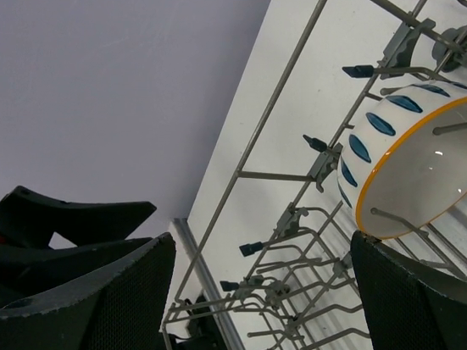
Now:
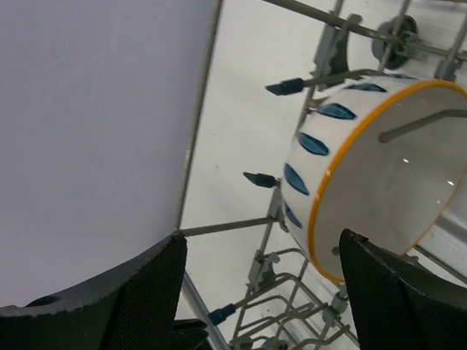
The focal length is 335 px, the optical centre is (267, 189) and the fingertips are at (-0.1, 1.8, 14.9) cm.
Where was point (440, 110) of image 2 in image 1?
out of view
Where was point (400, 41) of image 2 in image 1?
[461, 49]
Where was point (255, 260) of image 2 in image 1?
[287, 210]
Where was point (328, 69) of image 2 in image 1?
[394, 62]
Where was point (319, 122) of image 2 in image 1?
[390, 108]
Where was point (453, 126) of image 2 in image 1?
out of view
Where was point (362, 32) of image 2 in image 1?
[431, 35]
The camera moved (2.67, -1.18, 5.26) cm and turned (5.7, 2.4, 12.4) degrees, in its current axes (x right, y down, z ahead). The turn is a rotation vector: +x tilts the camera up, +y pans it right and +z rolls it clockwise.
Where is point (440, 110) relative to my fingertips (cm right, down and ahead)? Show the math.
Match in image 1: out of view, so can't triangulate
Depth by eye ≈ 15.8 cm
Right of the camera ≈ 8.3 cm
Down from the camera ≈ -3.8 cm
Offset = (right, down, depth) - fingertips = (8.3, -3.8, 15.8) - (-0.1, 1.8, 14.9) = (8.4, -5.6, 0.9) cm
Between the fingers? no
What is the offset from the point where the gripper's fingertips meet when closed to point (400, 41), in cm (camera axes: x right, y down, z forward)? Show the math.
Match in image 1: (461, 49)
Lens distortion: small
With the camera's turn undone = (461, 49) rotated by (-5.7, -2.4, -12.4) degrees = (407, 55)
Shift in y = 55 - 41 = 14 px
Pixels from centre = 55 - 189 = -134 px
Depth = (focal length · move down - pixels from centre · move ahead) / shift = (335 · (-1.18) - (-134) · 5.26) / 14 = (-395.3 - (-704.84)) / 14 = 309.54 / 14 = 22.1 cm
Right of the camera ≈ 8.9 cm
Down from the camera ≈ -9.9 cm
Offset = (right, down, depth) - fingertips = (8.9, -9.9, 22.1) - (-0.1, 1.8, 14.9) = (9.0, -11.7, 7.2) cm
Between the fingers? no
